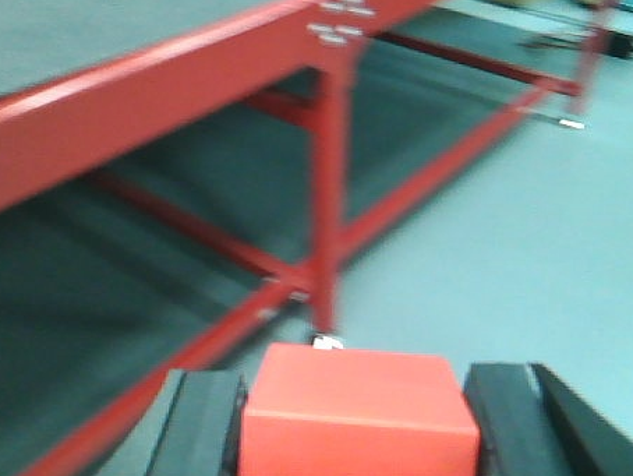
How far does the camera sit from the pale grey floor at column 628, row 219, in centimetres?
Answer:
182.4 cm
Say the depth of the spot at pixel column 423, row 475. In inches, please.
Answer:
4.2 in
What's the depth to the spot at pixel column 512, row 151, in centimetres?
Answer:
211.7 cm
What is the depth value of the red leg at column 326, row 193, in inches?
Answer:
47.9 in
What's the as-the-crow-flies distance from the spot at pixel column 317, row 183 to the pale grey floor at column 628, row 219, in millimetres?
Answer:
1042 mm
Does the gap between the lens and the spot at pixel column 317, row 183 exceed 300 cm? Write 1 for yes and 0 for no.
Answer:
0
